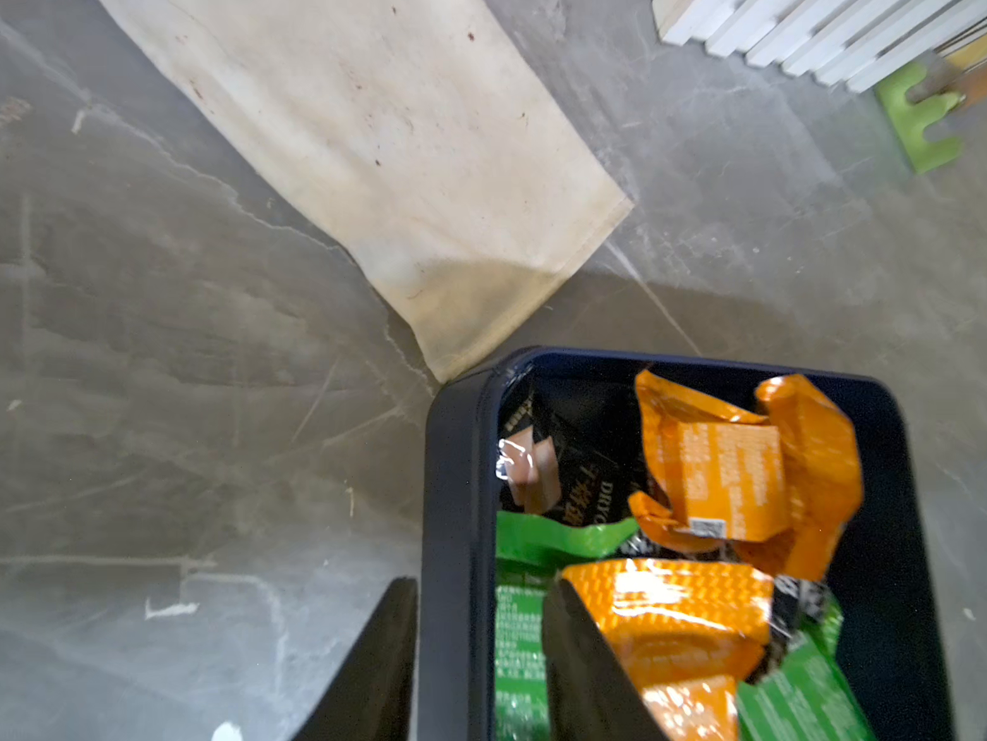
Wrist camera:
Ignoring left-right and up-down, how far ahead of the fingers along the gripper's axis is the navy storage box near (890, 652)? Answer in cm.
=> 4.0
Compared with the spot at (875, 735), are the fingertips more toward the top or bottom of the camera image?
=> top
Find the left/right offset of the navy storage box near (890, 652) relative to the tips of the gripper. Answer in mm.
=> right: 167
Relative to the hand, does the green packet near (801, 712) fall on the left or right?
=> right
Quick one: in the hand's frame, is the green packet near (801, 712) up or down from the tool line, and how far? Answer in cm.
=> down: 7.7
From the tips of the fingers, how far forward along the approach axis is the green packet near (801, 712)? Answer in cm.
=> 1.6
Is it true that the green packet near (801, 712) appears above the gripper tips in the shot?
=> no
